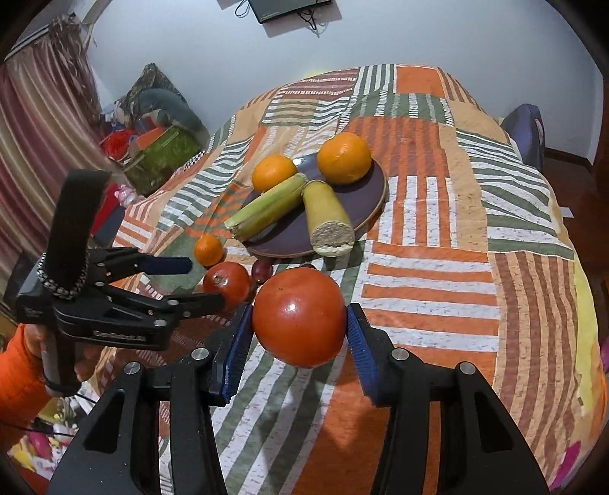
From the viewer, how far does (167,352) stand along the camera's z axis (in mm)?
204

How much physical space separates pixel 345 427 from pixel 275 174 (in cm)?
27.8

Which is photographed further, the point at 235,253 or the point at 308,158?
the point at 308,158

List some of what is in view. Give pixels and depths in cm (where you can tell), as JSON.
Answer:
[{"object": "orange sleeve", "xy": [18, 380]}, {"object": "patchwork striped cloth", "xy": [437, 267], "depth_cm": 17.6}, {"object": "red tomato", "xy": [299, 316], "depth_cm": 9.7}]

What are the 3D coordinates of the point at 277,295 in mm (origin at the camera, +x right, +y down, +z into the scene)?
(-9, 19, 105)

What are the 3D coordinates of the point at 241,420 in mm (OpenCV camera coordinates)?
(-40, 121, 136)

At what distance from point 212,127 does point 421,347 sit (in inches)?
69.32

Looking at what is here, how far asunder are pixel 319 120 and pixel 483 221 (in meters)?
0.391

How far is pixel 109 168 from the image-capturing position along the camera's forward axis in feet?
4.040

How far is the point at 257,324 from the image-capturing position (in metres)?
0.106

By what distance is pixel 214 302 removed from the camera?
17.4cm

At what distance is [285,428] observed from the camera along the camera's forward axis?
12.8 cm

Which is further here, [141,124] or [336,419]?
[141,124]

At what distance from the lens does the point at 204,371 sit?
0.226ft

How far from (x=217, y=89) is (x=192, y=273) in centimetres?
145.3

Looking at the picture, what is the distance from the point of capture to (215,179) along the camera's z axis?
18.26 inches

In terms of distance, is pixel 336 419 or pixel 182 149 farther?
pixel 182 149

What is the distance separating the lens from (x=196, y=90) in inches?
47.07
